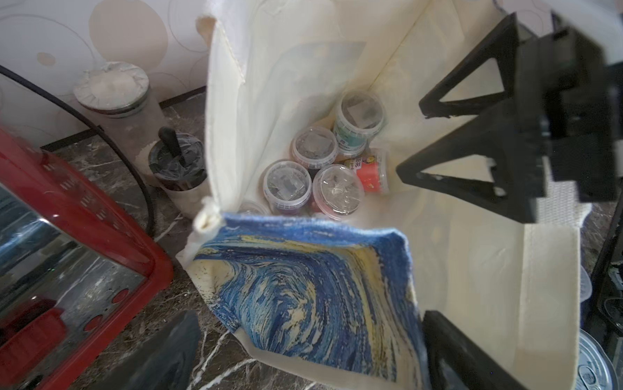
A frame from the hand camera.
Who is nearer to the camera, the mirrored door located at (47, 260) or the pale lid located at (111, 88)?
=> The mirrored door is nearer.
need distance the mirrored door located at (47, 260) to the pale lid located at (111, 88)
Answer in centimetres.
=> It's about 16.6 centimetres.
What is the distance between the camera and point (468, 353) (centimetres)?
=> 7.2 centimetres from the camera.
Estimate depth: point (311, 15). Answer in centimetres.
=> Estimated at 21.0 centimetres.
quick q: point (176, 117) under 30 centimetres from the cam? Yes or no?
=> no
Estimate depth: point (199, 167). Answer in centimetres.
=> About 26.5 centimetres.
